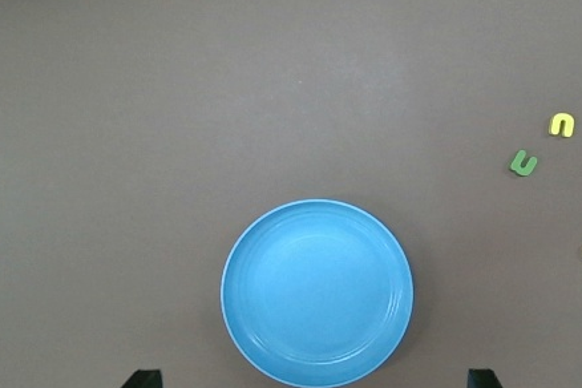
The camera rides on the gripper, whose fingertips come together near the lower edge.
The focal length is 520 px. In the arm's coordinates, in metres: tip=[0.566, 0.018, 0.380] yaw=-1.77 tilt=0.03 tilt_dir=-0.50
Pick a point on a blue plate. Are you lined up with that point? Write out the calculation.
Blue plate: pixel (316, 292)
Where the gripper would land: (337, 222)
Error right in the image ≈ -0.024 m
Error up in the image ≈ -0.075 m
Image right, in the arm's axes = (cos(yaw), sin(yaw)) = (cos(-1.77), sin(-1.77)) = (-0.198, -0.980)
Image up, in the arm's axes = (-sin(yaw), cos(yaw)) = (0.980, -0.198)
Move = error right × image right + error up × image up = -0.024 × (-0.198, -0.980) + (-0.075) × (0.980, -0.198) = (-0.069, 0.038) m
Goal = tip + move = (0.566, 0.018) + (-0.069, 0.038) = (0.497, 0.056) m
Distance to move = √((-0.069)² + 0.038²) = 0.079 m
Lined up (within 0.02 m)? 0.079 ≥ 0.02, so no
